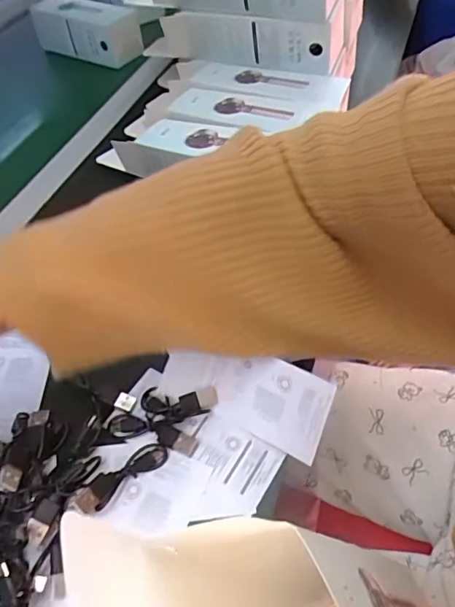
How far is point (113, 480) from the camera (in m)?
0.301
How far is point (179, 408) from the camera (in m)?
0.332
